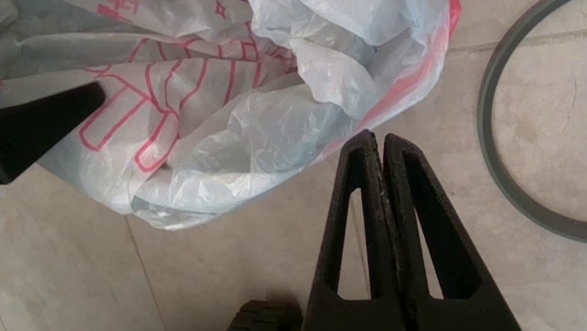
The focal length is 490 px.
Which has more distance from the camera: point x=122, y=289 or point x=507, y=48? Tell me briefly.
Point x=122, y=289 is more distant.
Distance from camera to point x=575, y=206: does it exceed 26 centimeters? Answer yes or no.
Yes
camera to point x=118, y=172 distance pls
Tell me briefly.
About 27.6 centimeters from the camera.
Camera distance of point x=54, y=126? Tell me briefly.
I'd say 25.7 centimeters.
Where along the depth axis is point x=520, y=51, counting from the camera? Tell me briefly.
Looks like 41.7 centimeters.
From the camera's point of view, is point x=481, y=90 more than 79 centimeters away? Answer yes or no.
No
